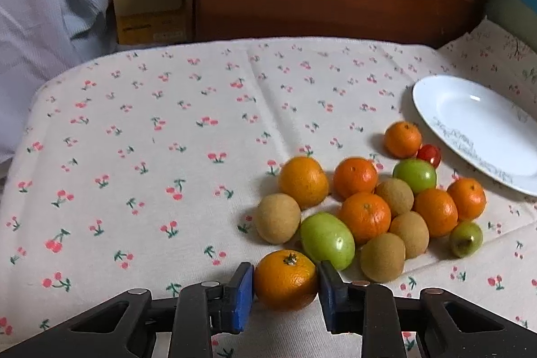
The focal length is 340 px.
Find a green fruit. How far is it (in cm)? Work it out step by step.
Pixel: (326, 238)
Endpoints: (305, 219), (350, 263)
Size in the image = sqrt((350 - 305)**2 + (263 - 219)**2) = 63 px
Actual size ~ 3.5 cm
Depth = focal length * actual size / size in the image = 340 * 3.5 / 63 = 18.9 cm
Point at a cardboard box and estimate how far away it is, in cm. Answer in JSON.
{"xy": [149, 9], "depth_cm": 47.1}
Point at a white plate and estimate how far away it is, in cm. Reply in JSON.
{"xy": [478, 122], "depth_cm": 32.7}
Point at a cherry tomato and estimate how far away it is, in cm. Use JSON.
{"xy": [428, 153], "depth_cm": 25.2}
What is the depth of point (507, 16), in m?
0.386
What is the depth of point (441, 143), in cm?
28.8
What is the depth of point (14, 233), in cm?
16.4
